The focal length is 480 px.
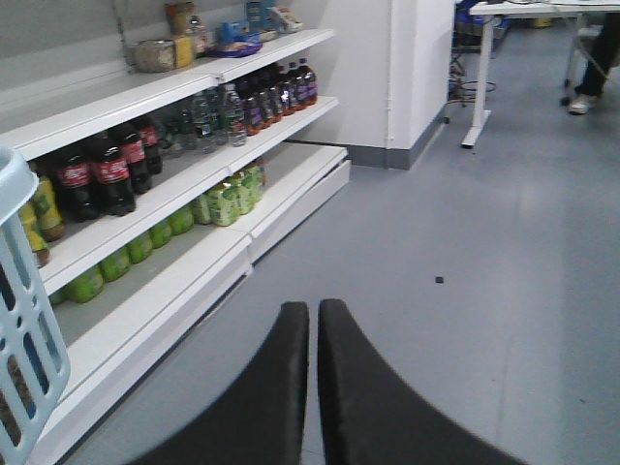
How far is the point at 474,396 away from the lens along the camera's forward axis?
1231 mm

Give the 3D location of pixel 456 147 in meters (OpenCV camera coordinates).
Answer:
(0.845, -0.399, 2.732)

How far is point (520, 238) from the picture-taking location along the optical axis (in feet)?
6.086

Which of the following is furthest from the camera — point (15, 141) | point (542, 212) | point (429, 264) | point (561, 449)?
point (542, 212)

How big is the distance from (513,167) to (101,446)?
2.157m

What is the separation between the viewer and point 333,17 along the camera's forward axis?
2317 millimetres

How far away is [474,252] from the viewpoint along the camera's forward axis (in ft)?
5.879

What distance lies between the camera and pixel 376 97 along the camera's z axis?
241.4 cm

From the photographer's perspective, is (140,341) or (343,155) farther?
(343,155)

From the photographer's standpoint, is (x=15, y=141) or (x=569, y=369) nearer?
(x=15, y=141)

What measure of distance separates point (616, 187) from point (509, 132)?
83.0 centimetres

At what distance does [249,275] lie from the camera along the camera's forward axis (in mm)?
1776

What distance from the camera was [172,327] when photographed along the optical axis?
143.0cm

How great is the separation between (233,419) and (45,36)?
1.556 metres

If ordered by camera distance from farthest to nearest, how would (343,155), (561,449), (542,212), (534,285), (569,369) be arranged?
1. (343,155)
2. (542,212)
3. (534,285)
4. (569,369)
5. (561,449)

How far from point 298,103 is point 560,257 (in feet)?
3.933

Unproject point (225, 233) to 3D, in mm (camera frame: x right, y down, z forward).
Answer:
(-295, 57, 1722)

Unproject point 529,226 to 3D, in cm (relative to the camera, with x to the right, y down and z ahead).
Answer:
(88.5, 3.3, 192.9)

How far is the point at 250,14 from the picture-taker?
212.4cm

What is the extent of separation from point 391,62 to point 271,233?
106.0cm

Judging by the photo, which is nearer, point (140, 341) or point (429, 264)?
point (140, 341)

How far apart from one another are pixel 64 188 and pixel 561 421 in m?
1.362

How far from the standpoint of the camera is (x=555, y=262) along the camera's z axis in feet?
5.600
